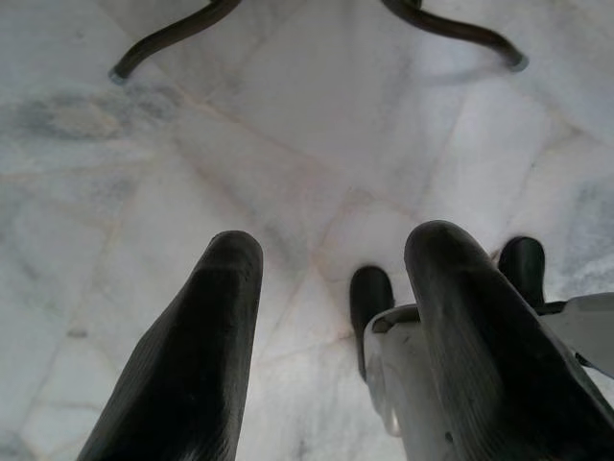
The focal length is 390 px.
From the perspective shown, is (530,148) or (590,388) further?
(530,148)

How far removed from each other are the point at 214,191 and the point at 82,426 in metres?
0.450

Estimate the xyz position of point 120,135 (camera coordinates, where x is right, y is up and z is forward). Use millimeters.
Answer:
(-301, 149, 615)

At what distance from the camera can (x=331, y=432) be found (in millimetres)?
638

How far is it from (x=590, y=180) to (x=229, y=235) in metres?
0.709

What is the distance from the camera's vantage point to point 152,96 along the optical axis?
2.010 feet

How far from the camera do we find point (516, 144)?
0.618 m

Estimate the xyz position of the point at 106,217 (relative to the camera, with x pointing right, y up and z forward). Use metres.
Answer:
(-0.325, 0.020, 0.620)

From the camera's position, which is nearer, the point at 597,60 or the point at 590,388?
the point at 590,388

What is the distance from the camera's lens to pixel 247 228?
0.621 metres

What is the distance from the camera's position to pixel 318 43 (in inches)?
23.80

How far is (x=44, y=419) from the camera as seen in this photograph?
0.644 m

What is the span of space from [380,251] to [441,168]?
0.163 m

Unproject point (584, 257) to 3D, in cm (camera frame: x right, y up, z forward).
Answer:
(44.6, -4.5, 62.8)

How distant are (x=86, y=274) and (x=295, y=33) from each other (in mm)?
507

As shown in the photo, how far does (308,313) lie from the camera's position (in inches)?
24.75

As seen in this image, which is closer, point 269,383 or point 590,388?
point 590,388

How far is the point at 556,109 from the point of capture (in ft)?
2.019

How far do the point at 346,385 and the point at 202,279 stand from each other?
0.617 metres

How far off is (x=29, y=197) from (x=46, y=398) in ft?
1.089

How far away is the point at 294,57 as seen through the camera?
0.604 meters
